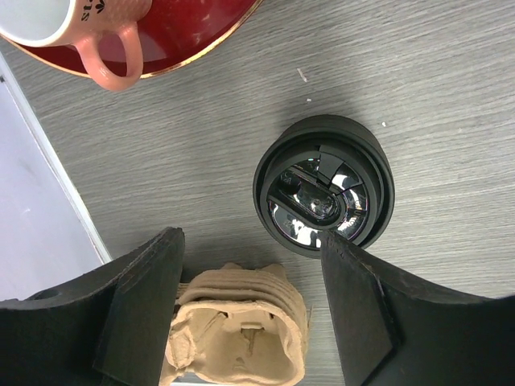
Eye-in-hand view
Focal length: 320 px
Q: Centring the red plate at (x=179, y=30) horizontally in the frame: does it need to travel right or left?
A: Right
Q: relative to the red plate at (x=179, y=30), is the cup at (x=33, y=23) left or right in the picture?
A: Left
